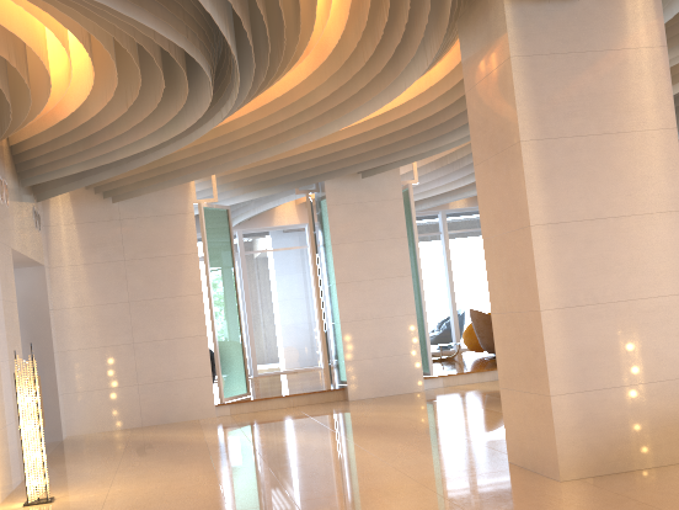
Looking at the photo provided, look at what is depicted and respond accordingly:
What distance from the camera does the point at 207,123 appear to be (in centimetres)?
1186

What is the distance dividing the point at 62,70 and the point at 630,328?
669 cm

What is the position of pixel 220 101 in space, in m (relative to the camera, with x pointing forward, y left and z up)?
(11.10, 1.19, 1.54)

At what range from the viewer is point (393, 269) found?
57.5 ft

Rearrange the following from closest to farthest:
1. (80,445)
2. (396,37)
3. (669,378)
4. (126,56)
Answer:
(669,378) → (396,37) → (126,56) → (80,445)

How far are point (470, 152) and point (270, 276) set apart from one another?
840 centimetres

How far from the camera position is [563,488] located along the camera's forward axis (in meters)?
7.56

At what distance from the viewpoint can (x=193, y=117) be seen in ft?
37.0

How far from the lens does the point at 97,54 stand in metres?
11.7

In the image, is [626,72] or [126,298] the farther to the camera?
[126,298]

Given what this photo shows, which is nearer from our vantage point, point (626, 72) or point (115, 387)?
point (626, 72)

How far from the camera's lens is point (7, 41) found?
949 cm

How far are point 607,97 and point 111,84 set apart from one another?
209 inches

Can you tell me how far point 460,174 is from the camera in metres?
19.7

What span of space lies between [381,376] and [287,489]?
844 centimetres

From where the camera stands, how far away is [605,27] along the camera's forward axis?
8.13 metres

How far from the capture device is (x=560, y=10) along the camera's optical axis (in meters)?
8.08

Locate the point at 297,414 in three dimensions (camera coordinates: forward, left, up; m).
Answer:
(15.99, 0.62, -2.34)

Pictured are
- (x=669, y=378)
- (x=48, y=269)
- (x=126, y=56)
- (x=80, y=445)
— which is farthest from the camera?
(x=48, y=269)

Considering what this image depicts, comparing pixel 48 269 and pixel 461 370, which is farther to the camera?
pixel 461 370

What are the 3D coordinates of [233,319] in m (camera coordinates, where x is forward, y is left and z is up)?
(18.04, 1.75, -1.07)

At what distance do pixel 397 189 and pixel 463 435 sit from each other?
708 centimetres

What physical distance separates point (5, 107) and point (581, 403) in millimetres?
7105
